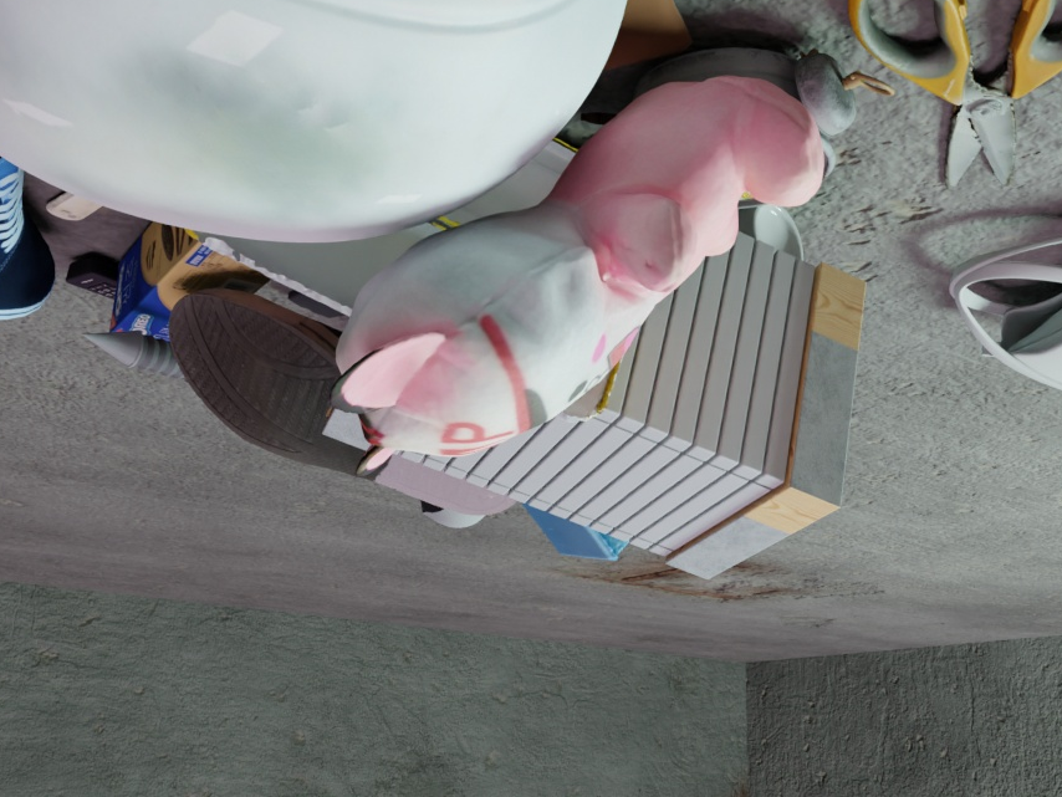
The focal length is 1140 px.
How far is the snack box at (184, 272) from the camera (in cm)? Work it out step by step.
Edge pixels: (117, 281), (265, 281)
True span parallel to the image plane ≈ 9.4 cm
Span in the image = 265 - 117 = 148 px
Depth = focal length × true span / span in the image = 1140 × 9.4 / 148 = 72.4 cm
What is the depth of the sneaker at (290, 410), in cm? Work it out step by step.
Edge pixels: (174, 352), (512, 504)
True span parallel to the image plane ≈ 23.7 cm
Span in the image = √((512 - 174)² + (504 - 352)²) = 371 px
Depth = focal length × true span / span in the image = 1140 × 23.7 / 371 = 72.8 cm
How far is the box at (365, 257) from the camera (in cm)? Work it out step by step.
Edge pixels: (206, 238), (611, 389)
True span parallel to the image plane ≈ 20.0 cm
Span in the image = √((611 - 206)² + (389 - 238)²) = 432 px
Depth = focal length × true span / span in the image = 1140 × 20.0 / 432 = 52.8 cm
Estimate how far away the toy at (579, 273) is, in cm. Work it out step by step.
Edge pixels: (355, 413), (809, 111)
True span parallel to the image plane ≈ 21.5 cm
Span in the image = √((809 - 355)² + (413 - 111)²) = 545 px
Depth = focal length × true span / span in the image = 1140 × 21.5 / 545 = 45.0 cm
